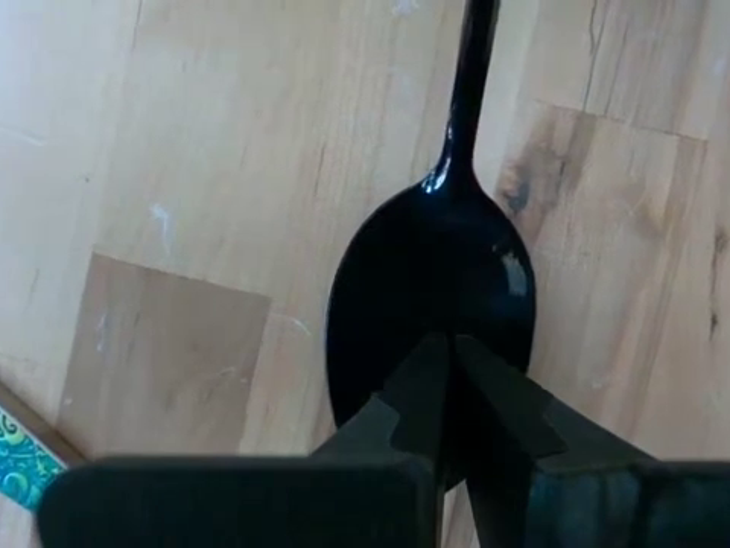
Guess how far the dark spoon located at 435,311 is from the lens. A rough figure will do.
11 centimeters.
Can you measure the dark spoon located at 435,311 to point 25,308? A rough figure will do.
10 centimeters.
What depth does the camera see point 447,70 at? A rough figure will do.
11 centimeters.
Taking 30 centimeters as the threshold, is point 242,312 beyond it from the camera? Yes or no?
No.
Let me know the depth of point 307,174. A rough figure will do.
12 centimeters.
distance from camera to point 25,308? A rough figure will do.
12 centimeters.
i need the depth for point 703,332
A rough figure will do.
11 centimeters.
